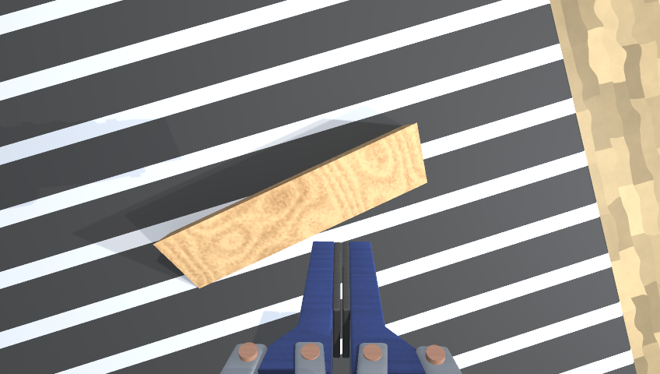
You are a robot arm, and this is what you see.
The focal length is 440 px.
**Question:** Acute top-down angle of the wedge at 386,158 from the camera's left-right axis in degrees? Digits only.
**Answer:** 25

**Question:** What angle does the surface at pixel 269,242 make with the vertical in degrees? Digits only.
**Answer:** 50

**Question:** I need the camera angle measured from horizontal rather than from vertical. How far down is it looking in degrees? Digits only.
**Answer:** 83

